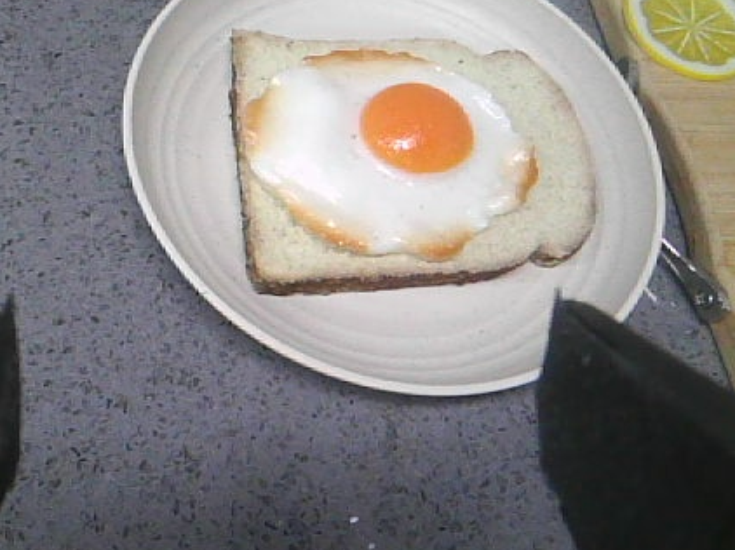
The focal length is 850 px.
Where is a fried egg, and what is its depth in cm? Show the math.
Pixel: (389, 152)
Endpoints: (306, 62), (469, 238)
Apparent span = √((469 − 306)² + (238 − 62)²) = 240 px
Actual span ≈ 8.8 cm
Depth = focal length × actual span ÷ apparent span = 850 × 8.8 ÷ 240 = 31.2 cm
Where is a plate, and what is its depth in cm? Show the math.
Pixel: (471, 338)
Endpoints: (134, 61), (650, 267)
Apparent span = √((650 − 134)² + (267 − 61)²) = 556 px
Actual span ≈ 19.5 cm
Depth = focal length × actual span ÷ apparent span = 850 × 19.5 ÷ 556 = 29.8 cm
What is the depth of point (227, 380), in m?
0.277
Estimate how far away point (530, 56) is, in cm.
35.6
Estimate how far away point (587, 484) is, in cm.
9.3
